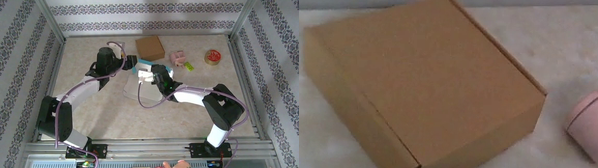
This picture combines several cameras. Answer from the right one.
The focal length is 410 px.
**Question:** Is the breadth of the closed brown cardboard box @ column 419, row 88 smaller than 40 centimetres?
(A) Yes
(B) No
**Answer:** (A) Yes

